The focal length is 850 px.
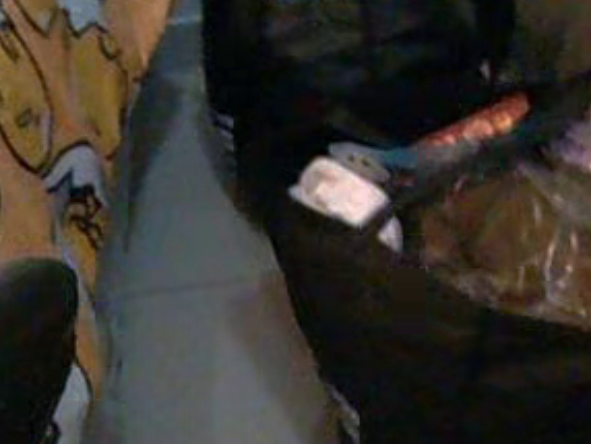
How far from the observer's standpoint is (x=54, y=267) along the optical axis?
0.331 feet

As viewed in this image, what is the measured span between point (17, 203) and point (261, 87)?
0.543 metres

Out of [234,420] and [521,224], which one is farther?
[234,420]

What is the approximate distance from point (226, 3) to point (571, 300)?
0.618 metres

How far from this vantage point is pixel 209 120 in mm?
1210

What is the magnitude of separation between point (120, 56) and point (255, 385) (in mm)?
379

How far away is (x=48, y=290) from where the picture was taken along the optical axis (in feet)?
0.316

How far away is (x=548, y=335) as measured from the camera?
57.6 centimetres

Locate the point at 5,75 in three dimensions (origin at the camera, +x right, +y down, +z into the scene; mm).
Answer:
(-188, -95, 539)

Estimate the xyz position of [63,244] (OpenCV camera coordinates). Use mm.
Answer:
(-157, 15, 562)

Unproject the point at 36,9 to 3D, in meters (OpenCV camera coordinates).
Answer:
(-0.199, -0.163, 0.641)

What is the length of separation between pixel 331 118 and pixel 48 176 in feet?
1.107

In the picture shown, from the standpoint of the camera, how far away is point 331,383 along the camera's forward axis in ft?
2.451

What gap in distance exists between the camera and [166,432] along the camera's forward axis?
890 millimetres

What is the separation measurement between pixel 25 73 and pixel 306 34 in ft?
1.433

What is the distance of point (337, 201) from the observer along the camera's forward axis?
2.455 ft

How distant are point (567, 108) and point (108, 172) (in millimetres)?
403

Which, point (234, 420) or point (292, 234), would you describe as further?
point (234, 420)

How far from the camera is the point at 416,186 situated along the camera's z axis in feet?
2.520

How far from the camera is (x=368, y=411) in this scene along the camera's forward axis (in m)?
0.703
